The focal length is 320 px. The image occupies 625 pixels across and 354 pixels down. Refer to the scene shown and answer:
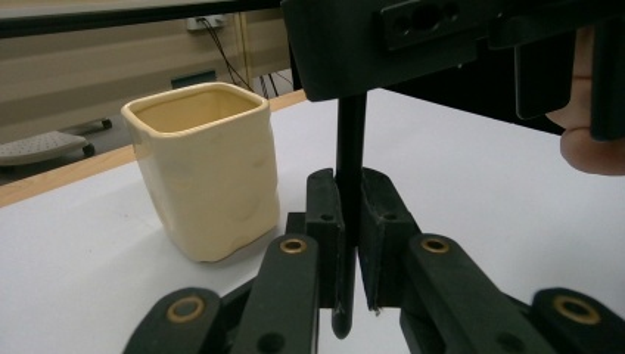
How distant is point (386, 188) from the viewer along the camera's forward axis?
8.7cm

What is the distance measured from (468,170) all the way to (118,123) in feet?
6.881

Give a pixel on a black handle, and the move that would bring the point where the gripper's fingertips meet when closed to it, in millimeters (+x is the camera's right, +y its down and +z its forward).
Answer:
(351,133), offset (0, -19, -30)

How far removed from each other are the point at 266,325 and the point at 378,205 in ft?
0.138

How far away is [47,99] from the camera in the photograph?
1118 millimetres

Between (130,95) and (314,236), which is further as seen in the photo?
(130,95)

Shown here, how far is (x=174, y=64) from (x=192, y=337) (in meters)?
1.494

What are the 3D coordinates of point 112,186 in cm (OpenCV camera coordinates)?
(-20.8, 1.0, 33.1)

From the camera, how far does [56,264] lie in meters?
0.244

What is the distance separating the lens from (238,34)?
145.1cm

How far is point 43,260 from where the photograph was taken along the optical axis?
24.8 centimetres

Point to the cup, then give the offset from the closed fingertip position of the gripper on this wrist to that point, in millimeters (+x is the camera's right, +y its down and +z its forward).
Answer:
(202, 170), offset (-76, -12, 81)

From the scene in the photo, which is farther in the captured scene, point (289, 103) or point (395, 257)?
point (289, 103)

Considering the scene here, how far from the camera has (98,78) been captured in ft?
3.898

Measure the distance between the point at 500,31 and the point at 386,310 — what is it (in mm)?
183

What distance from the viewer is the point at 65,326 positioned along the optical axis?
20.1cm

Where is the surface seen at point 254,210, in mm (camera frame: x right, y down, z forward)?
(-43, 24, 236)

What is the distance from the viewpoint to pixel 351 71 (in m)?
0.063

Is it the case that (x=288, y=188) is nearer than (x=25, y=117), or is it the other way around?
(x=288, y=188)
